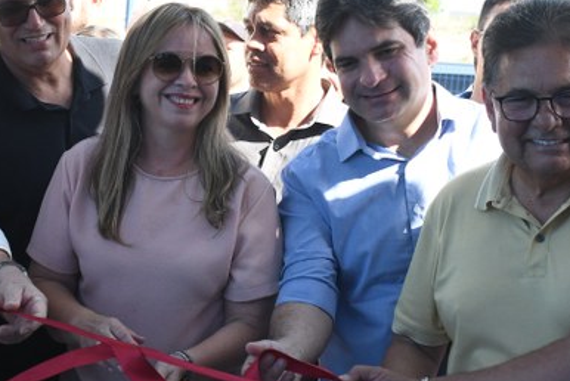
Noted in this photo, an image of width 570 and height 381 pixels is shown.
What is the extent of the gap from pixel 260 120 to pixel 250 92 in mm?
151

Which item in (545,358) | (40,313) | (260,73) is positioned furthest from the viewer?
(260,73)

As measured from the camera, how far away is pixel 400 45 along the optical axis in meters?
3.48

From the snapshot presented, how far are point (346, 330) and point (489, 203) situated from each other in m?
0.73

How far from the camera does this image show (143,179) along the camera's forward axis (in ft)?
11.5

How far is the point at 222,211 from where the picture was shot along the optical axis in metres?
3.44

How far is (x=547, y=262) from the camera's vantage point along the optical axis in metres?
2.84

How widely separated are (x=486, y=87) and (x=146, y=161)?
1106 millimetres

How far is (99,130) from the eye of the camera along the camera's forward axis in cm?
394

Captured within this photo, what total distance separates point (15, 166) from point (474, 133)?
149cm

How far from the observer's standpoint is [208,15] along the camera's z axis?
361 centimetres

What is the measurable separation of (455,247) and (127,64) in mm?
1178

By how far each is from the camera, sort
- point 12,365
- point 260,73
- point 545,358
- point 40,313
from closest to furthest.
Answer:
point 545,358 → point 40,313 → point 12,365 → point 260,73

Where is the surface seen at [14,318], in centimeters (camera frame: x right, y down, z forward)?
(-76, 36, 328)

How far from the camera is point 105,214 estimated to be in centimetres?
341

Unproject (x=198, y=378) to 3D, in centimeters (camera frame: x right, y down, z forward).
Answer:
(-25, 54, 337)

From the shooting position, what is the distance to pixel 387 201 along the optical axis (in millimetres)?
3453

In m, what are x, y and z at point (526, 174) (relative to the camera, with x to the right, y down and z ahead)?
(0.59, -0.04, 2.92)

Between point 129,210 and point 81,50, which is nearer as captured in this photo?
point 129,210

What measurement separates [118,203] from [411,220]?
33.3 inches

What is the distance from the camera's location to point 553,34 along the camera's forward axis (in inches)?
112

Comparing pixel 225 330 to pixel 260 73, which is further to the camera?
pixel 260 73
